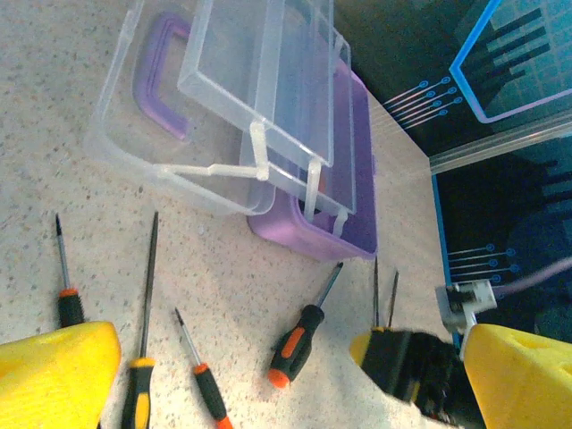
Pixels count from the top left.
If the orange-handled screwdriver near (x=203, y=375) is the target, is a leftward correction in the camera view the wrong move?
No
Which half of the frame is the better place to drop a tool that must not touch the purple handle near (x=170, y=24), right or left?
Right
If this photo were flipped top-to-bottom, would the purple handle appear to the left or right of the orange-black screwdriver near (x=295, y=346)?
Left
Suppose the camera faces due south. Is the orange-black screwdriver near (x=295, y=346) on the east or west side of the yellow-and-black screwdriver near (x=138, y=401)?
West
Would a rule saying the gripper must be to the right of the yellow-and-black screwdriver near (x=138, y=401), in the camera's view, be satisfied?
Yes
